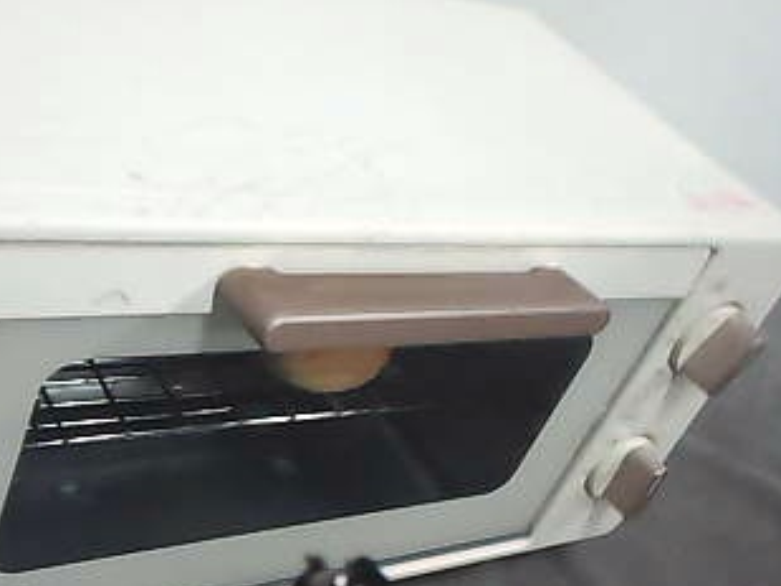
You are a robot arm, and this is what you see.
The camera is 350 mm above the table.
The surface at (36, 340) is 168 mm above the table.
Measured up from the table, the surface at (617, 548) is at 0 mm.
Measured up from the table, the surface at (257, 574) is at 46 mm.
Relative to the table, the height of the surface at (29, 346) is 166 mm.
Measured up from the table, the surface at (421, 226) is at 206 mm.
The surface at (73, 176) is 207 mm above the table.
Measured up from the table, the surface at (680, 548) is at 0 mm.
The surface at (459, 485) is 75 mm above the table.
